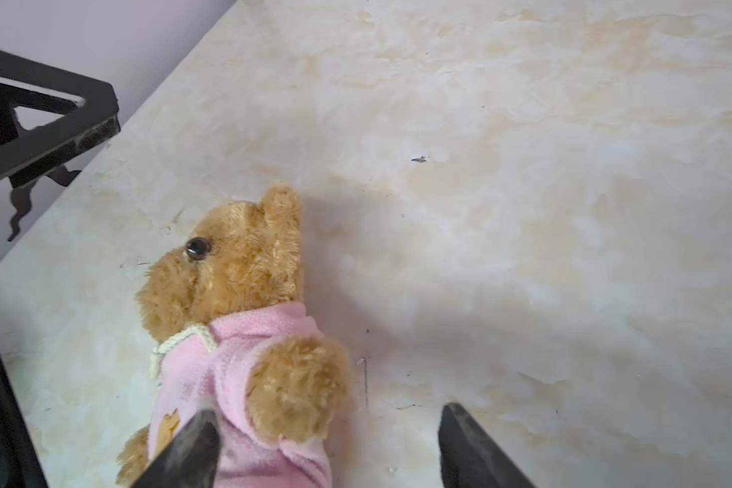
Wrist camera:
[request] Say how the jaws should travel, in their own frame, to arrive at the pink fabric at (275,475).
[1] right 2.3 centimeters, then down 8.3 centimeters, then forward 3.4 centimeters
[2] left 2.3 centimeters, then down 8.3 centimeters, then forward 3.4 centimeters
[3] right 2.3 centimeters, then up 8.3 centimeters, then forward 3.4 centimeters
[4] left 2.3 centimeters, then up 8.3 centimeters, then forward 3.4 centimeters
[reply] [2]
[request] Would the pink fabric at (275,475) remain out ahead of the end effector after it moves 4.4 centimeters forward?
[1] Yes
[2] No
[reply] [2]
